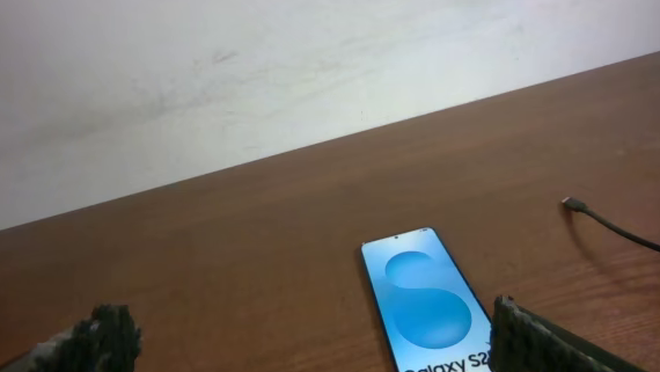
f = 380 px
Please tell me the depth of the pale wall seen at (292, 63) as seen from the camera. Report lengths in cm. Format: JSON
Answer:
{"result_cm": 56.6}
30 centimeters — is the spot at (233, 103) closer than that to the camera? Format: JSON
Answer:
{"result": false}
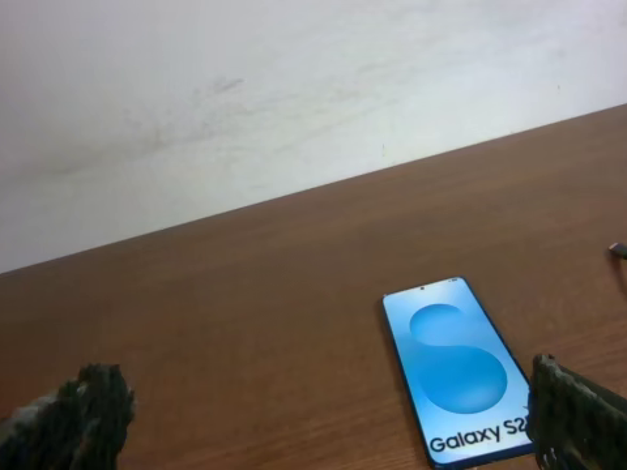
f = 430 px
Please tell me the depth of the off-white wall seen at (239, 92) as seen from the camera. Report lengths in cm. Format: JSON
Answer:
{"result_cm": 56.1}
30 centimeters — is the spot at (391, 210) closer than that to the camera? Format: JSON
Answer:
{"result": false}
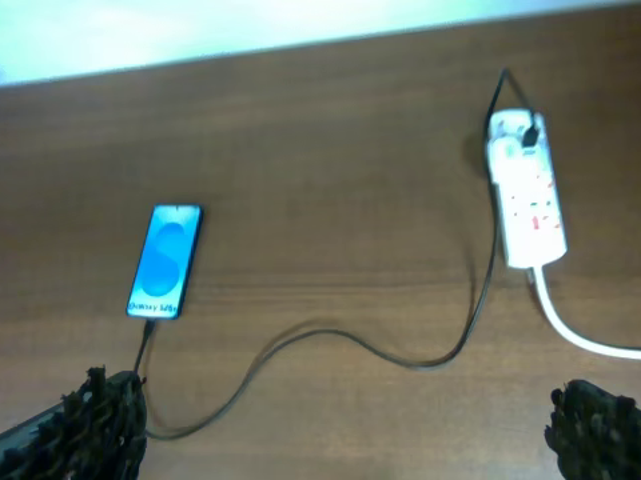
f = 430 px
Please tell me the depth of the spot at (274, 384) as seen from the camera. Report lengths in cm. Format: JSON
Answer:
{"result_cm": 51.1}
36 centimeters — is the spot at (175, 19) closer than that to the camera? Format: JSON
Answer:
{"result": false}
